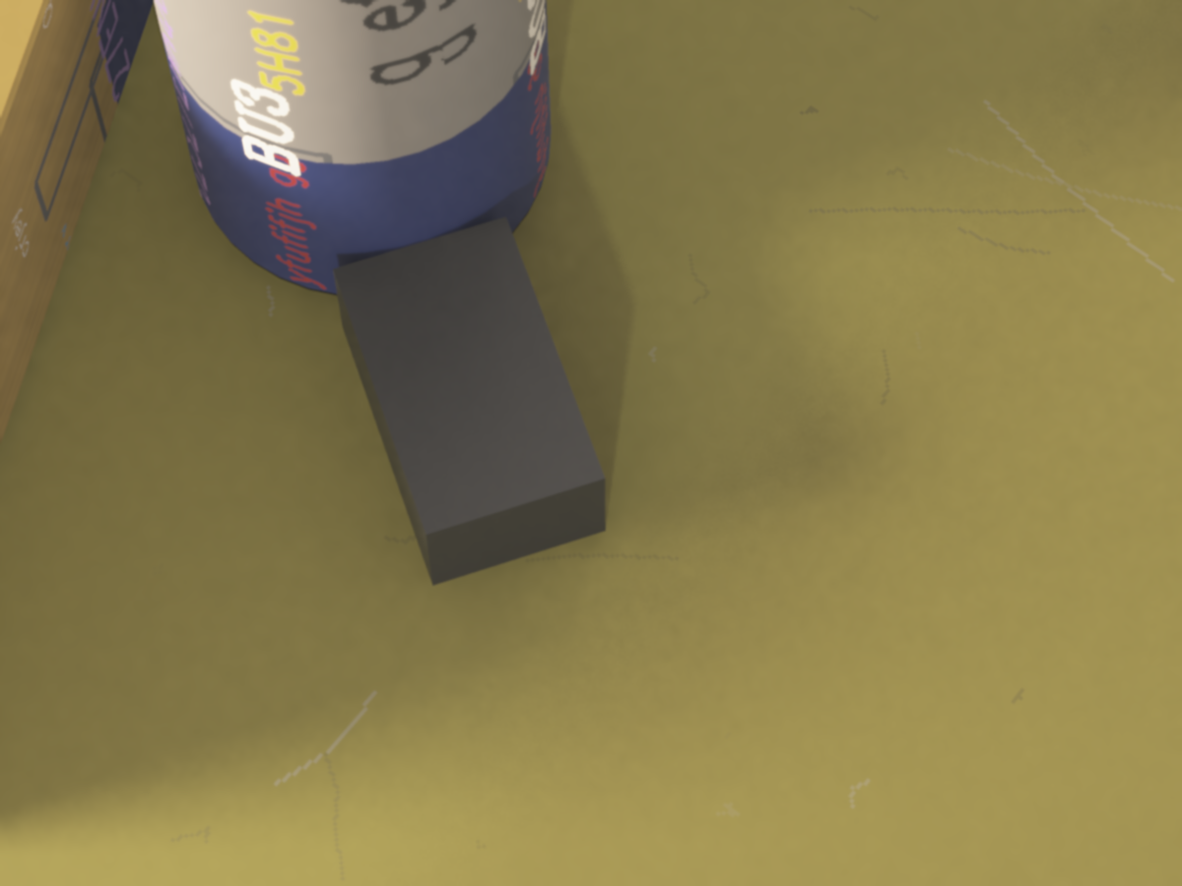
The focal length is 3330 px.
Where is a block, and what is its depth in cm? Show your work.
Pixel: (471, 401)
Edges: (418, 243), (527, 556)
Size in the image = √((527 - 418)² + (556 - 243)²) = 331 px
Real size ≈ 5.8 cm
Depth = focal length · real size / size in the image = 3330 · 5.8 / 331 = 58.4 cm
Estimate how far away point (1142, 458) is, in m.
0.588
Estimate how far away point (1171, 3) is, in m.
0.628
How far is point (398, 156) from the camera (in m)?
0.555
